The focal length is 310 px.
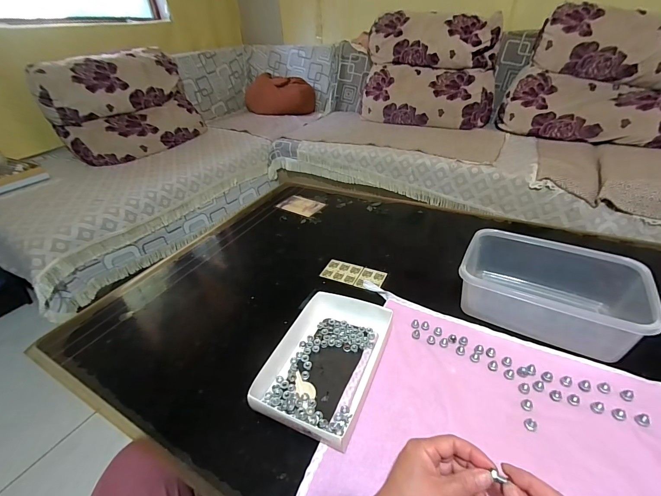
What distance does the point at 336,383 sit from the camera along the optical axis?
437 millimetres

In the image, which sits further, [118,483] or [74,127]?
[74,127]

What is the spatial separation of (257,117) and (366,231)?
132.5 centimetres

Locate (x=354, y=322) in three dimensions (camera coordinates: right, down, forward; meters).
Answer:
(0.040, 0.124, 0.513)

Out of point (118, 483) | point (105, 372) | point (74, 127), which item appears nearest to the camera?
point (118, 483)

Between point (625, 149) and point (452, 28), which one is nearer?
point (625, 149)

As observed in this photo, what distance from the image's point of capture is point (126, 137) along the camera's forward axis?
1.23 metres

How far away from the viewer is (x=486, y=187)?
3.770 ft

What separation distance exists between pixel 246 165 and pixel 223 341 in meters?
1.10

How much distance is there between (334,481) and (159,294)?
1.461 feet

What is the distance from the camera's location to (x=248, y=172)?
57.55 inches

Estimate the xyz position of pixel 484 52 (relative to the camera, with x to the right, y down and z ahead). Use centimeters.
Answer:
(70.7, -89.7, 142.5)

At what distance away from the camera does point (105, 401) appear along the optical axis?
41.9 centimetres

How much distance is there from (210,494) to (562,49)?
6.079 feet

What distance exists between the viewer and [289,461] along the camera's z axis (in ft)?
1.18

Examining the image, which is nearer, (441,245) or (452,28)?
(441,245)

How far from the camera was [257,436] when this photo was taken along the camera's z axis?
38.4 centimetres

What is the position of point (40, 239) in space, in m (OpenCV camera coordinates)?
(-0.724, -0.022, 0.775)

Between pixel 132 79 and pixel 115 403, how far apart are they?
1.35 meters

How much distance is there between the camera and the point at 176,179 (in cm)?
116.8

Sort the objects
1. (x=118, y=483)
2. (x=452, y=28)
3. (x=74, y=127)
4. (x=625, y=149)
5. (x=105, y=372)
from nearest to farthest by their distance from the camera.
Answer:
(x=118, y=483) < (x=105, y=372) < (x=74, y=127) < (x=625, y=149) < (x=452, y=28)

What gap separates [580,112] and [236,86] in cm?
180.1

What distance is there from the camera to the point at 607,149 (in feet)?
4.05
